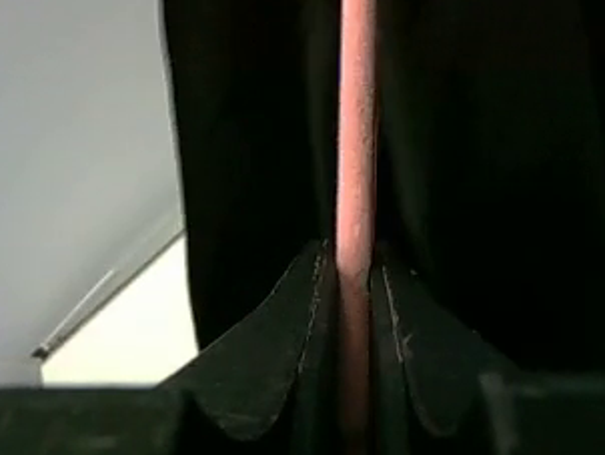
1. Give the depth of the surface at (115, 75) relative to the camera. Roughly is fine.
70 cm
2. What's the distance from my viewpoint to the surface at (69, 369)? Roughly is fine.
101 cm
3. whether the surface at (293, 369) is farther from the viewer than the surface at (21, 283)
Reply YES or NO.
NO
4. quick q: the surface at (143, 71) farther from cam than the surface at (97, 425)? Reply YES or NO.
YES
